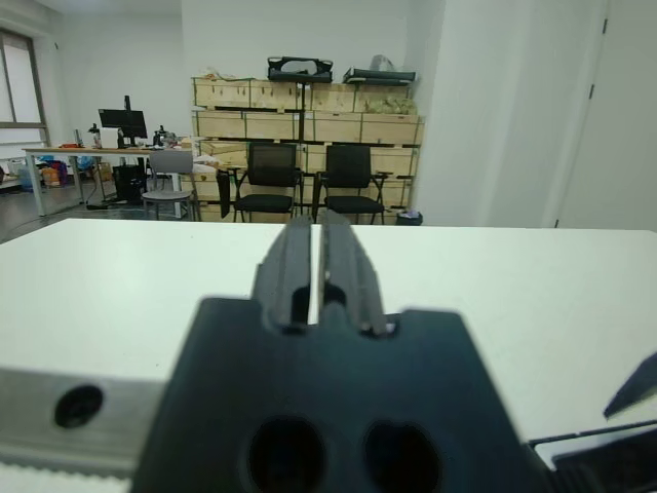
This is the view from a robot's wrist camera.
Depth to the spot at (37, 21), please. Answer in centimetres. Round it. 375
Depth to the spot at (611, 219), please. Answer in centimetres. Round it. 195
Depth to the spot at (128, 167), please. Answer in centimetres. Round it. 361
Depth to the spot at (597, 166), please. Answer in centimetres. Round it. 210
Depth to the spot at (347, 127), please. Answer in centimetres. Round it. 292
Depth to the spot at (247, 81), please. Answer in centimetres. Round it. 291
